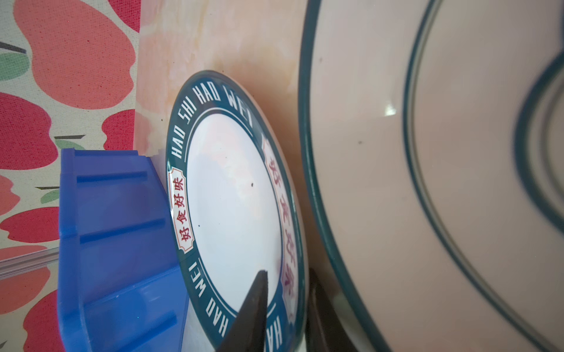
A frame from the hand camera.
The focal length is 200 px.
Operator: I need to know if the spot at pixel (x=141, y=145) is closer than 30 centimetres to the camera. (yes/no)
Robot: No
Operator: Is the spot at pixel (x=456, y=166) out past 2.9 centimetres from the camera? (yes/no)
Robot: Yes
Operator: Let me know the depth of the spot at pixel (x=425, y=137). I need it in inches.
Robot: Roughly 2.1 inches
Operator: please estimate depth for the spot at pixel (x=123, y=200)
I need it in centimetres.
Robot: Roughly 23.4 centimetres
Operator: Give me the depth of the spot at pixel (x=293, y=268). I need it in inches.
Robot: Roughly 2.9 inches
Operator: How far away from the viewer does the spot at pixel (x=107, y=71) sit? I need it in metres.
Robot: Roughly 0.358 metres
